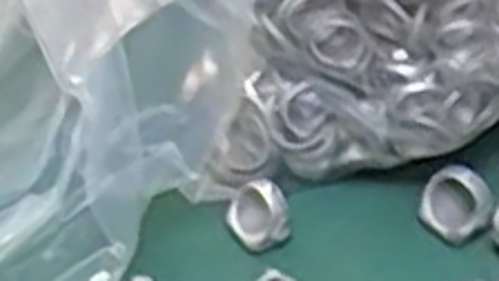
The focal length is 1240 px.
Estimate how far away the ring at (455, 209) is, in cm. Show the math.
Edge pixels: (430, 229), (482, 177)
True size ≈ 2.8 cm
Size in the image = √((482 − 430)² + (229 − 177)²) = 74 px
Depth = focal length × true size ÷ size in the image = 1240 × 2.8 ÷ 74 = 46.9 cm
